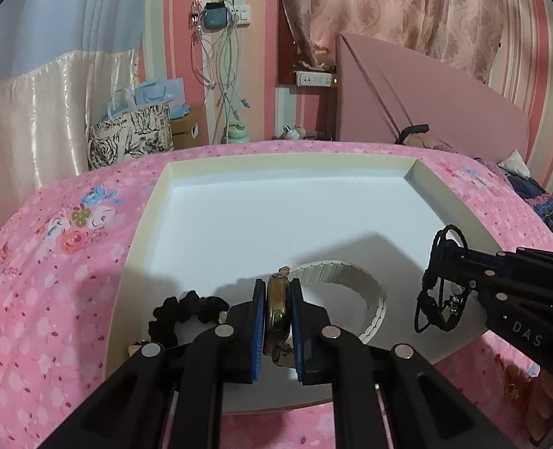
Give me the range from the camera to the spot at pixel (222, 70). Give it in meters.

0.766 m

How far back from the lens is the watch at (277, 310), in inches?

3.9 in

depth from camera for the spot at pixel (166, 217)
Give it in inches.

8.7 in

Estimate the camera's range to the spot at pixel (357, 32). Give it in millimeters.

706 mm

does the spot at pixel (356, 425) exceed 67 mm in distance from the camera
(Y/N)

N

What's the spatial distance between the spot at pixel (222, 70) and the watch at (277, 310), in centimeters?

94.7 cm

